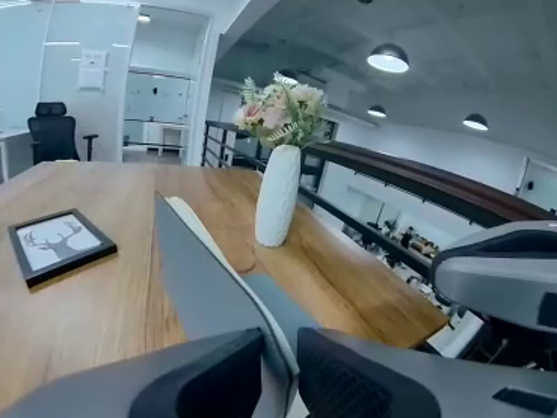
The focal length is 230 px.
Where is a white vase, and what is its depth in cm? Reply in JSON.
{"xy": [278, 196], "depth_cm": 42.5}
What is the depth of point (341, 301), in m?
0.354
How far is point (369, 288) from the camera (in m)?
0.397
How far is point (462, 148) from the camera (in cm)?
419.1
